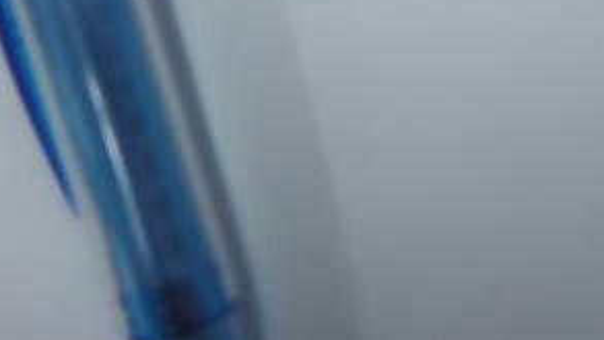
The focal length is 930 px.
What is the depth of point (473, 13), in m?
0.10
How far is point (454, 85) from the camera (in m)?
0.10
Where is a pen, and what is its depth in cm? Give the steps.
Pixel: (128, 172)
Endpoints: (67, 195), (211, 146)
Size in the image = √((211 − 67)² + (195 − 146)²) = 152 px
Real size ≈ 1.5 cm
Distance = focal length × real size ÷ size in the image = 930 × 1.5 ÷ 152 = 9.2 cm
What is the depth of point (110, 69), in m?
0.09
